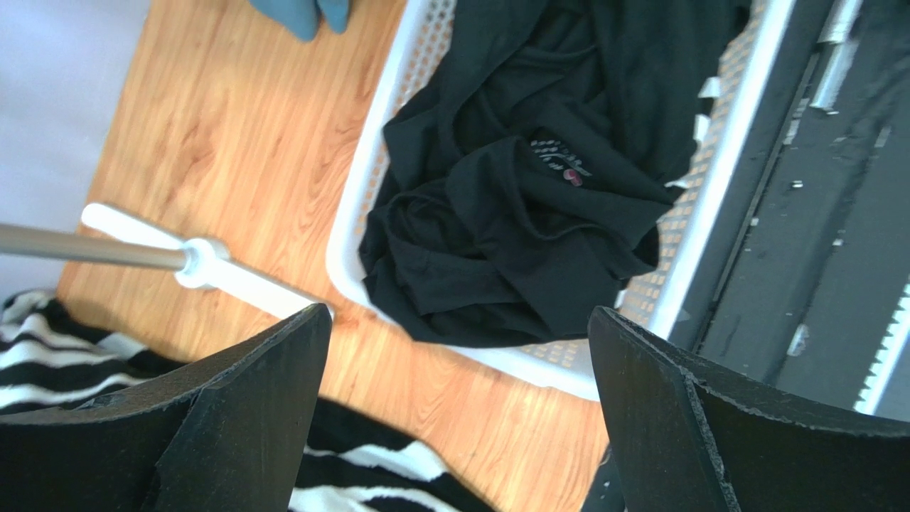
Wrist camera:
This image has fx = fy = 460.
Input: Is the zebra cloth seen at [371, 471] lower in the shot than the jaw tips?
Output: Yes.
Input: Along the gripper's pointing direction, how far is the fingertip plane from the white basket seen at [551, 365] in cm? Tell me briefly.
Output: Approx. 7.3 cm.
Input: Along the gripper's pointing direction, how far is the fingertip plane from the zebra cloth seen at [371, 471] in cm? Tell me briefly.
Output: Approx. 4.9 cm.
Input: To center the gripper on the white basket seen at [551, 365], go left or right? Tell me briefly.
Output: Easy: right.
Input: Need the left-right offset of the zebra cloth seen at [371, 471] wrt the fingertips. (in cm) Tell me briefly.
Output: Approximately 8.8 cm left.
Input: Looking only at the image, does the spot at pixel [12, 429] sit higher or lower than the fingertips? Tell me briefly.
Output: In the image, the spot at pixel [12, 429] appears lower than the fingertips.
